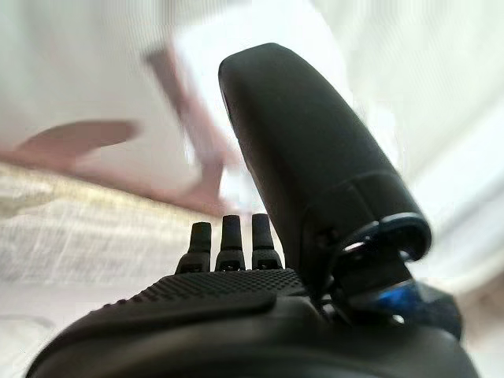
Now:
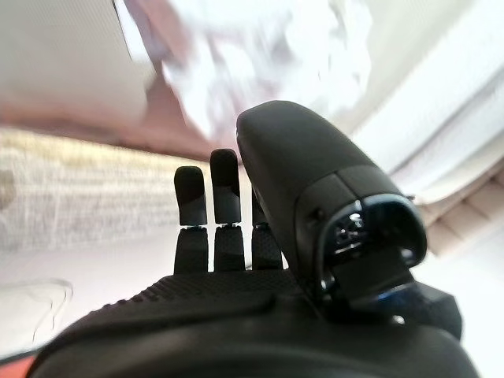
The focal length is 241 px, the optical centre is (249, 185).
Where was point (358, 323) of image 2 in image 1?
on the gripper
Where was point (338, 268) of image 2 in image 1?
on the gripper
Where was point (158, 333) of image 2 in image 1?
on the gripper
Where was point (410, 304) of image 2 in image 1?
on the gripper
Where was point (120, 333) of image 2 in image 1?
on the gripper
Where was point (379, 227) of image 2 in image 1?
on the gripper
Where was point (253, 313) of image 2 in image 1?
on the gripper
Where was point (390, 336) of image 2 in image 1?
on the gripper
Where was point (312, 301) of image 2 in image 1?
on the gripper
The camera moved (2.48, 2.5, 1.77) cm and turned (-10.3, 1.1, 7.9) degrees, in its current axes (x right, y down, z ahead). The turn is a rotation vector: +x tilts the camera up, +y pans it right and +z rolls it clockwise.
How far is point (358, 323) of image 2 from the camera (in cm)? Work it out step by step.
In image 1: it moves with the camera, so can't triangulate
Depth by eye ≈ 5.0 cm
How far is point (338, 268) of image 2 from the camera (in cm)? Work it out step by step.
In image 1: it moves with the camera, so can't triangulate
Depth by eye ≈ 5.3 cm
